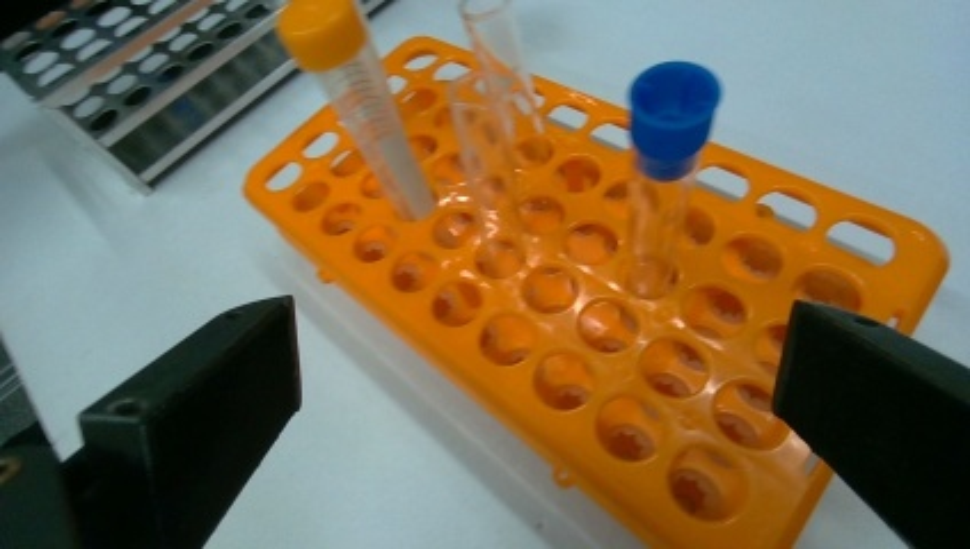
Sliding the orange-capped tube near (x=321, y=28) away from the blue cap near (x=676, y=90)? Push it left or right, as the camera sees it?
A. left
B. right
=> A
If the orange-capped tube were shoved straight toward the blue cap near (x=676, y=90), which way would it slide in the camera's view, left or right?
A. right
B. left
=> A
